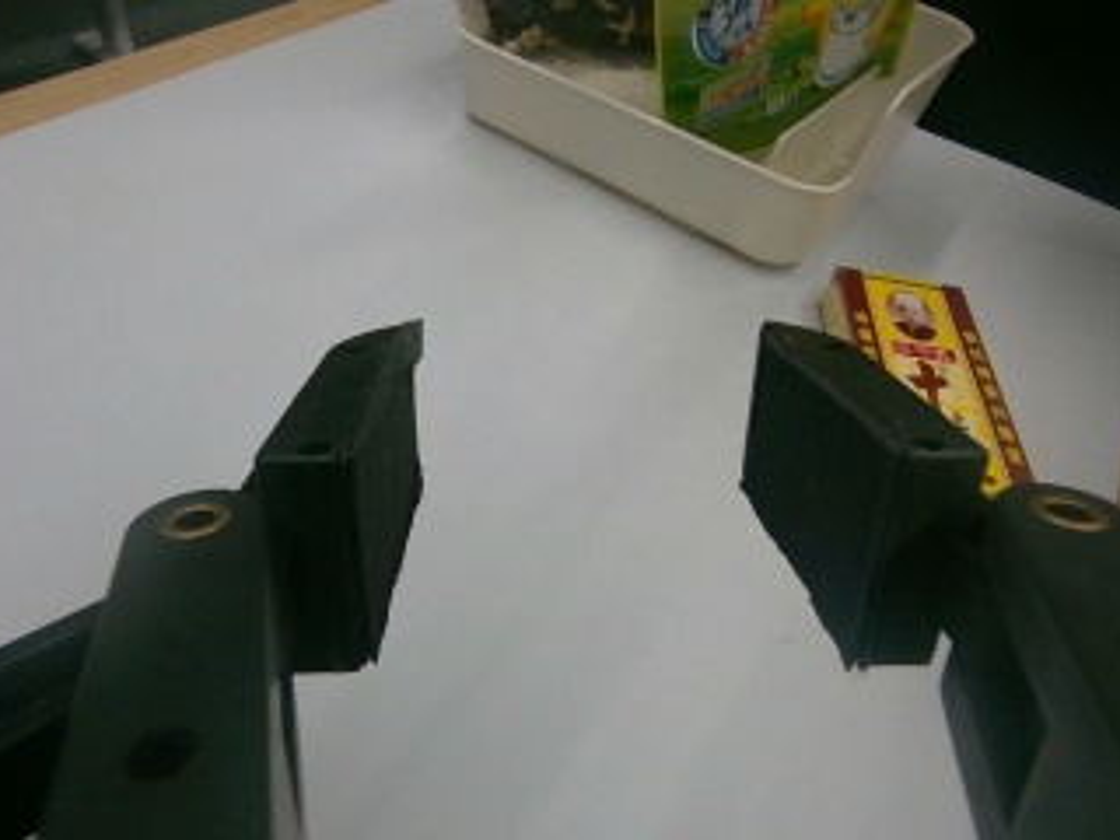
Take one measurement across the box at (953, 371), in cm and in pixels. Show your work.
Real span ≈ 10.2 cm
Edges: (854, 270), (1020, 440)
Span in the image = √((1020 - 854)² + (440 - 270)²) = 238 px
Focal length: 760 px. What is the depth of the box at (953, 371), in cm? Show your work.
Depth = focal length × real span / span in the image = 760 × 10.2 / 238 = 32.6 cm
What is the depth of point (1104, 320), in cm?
38.7
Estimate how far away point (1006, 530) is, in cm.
7.3
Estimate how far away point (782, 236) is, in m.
0.354
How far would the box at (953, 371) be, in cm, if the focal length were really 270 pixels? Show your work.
Depth = focal length × real span / span in the image = 270 × 10.2 / 238 = 11.6 cm
